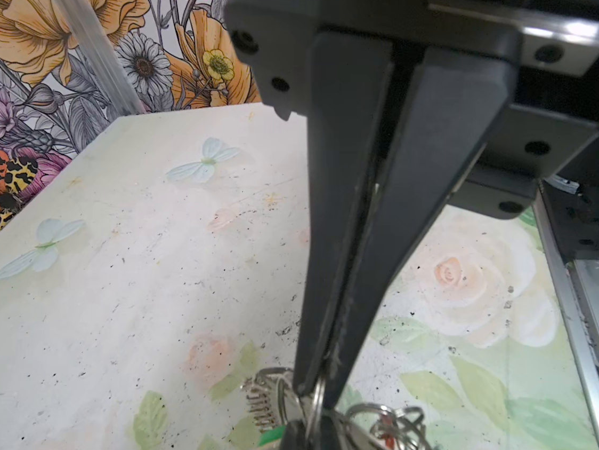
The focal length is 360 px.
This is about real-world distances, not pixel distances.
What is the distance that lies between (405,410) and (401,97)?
22.5 cm

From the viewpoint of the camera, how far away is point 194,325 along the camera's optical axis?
34.5 cm

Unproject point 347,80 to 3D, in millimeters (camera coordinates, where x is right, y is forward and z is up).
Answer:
(11, 81, 30)

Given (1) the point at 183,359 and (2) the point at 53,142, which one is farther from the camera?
(2) the point at 53,142

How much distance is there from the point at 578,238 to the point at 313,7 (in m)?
0.33

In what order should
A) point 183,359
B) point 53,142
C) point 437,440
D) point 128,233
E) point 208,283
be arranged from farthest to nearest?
point 53,142, point 128,233, point 208,283, point 183,359, point 437,440

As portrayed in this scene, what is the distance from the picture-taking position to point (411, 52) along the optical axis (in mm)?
82

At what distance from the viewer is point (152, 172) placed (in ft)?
1.87

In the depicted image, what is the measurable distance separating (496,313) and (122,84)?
0.82 metres

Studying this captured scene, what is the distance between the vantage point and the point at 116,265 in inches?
17.08

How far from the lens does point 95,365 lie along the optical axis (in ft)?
1.11

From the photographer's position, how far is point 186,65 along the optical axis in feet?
2.42

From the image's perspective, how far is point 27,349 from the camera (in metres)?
0.37

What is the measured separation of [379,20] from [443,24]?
0.01m

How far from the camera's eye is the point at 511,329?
272mm

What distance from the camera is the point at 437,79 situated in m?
0.08

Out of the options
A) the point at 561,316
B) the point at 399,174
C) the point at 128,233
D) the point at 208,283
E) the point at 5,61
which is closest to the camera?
the point at 399,174

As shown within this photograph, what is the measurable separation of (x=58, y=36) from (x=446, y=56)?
0.83 meters

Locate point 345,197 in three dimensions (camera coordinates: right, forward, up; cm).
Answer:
(1.0, 8.0, 0.6)

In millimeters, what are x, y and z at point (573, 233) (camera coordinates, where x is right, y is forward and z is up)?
(242, 309, -7)

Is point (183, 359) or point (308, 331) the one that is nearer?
point (308, 331)

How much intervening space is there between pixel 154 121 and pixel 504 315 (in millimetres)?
657
